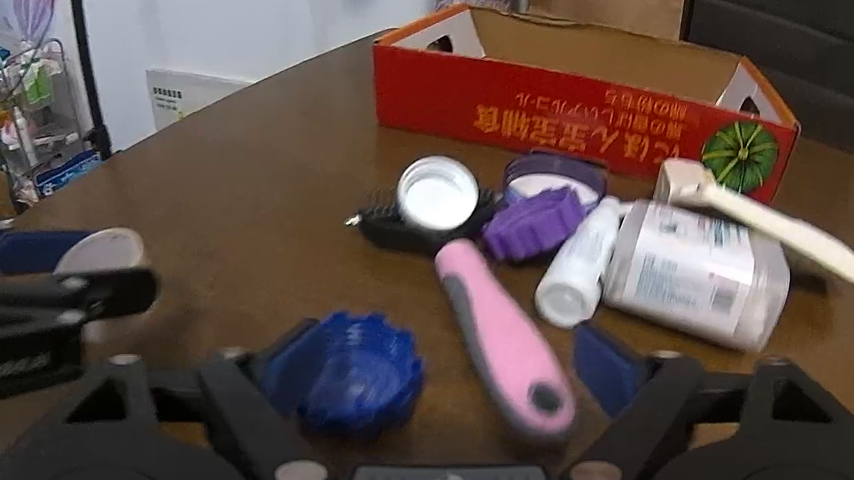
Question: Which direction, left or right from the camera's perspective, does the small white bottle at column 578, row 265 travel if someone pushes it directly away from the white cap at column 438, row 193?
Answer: right

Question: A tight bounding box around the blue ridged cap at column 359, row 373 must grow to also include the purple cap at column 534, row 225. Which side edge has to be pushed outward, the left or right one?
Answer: right

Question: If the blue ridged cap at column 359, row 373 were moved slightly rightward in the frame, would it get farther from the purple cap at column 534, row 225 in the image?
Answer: no

